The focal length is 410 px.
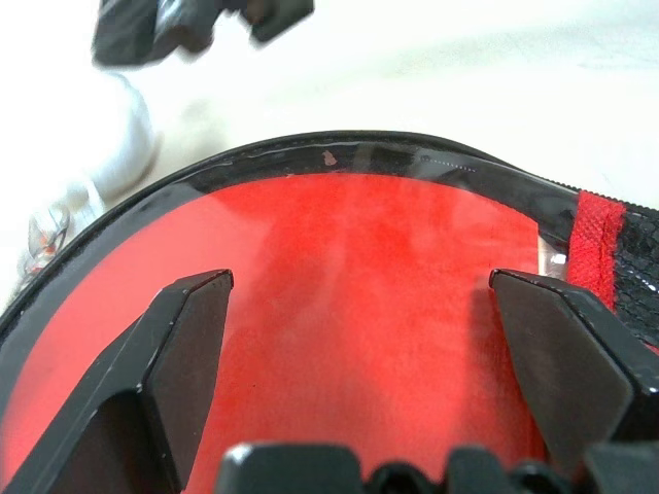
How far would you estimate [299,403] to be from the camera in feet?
0.33

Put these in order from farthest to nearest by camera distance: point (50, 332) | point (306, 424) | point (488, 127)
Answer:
point (488, 127) > point (50, 332) > point (306, 424)

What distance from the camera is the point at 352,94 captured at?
19.8 centimetres

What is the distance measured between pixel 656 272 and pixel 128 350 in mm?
118

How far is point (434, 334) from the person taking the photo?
0.10 meters

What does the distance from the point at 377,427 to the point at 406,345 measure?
0.071 feet

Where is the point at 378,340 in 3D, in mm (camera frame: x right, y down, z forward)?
(13, 24, 107)

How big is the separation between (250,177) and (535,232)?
10.2 cm

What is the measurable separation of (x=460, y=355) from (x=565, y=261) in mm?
43

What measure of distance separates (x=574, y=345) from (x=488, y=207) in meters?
0.06

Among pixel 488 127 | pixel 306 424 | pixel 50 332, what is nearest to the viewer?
pixel 306 424

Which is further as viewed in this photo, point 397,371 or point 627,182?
point 627,182

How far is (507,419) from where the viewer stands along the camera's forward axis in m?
0.09

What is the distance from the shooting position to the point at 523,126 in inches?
6.53

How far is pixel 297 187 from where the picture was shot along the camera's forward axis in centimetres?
15.0

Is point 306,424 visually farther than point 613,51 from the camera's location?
No

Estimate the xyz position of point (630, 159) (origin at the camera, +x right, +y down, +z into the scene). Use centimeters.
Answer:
(10.9, -3.3, 14.5)

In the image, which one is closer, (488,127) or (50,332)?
(50,332)

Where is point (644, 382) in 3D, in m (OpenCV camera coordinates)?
(0.046, 0.019, 0.058)

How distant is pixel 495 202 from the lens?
126 mm

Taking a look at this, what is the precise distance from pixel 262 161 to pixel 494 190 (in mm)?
87

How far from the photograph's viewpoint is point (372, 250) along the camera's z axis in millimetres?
126

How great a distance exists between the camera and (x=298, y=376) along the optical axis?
0.10 m
